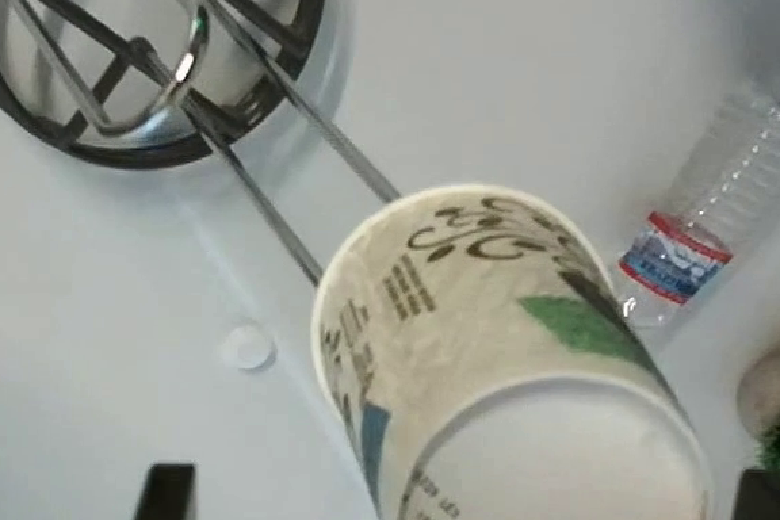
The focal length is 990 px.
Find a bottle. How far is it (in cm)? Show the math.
Position in the image: (708, 215)
Opposite edges: (674, 185), (760, 243)
Size in the image = √((760 − 674)² + (243 − 185)²) = 104 px
Physical size ≈ 6.6 cm
Distance = focal length × physical size ÷ size in the image = 990 × 6.6 ÷ 104 = 62.8 cm
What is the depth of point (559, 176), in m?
0.613
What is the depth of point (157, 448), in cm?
63.5
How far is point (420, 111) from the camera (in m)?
0.544
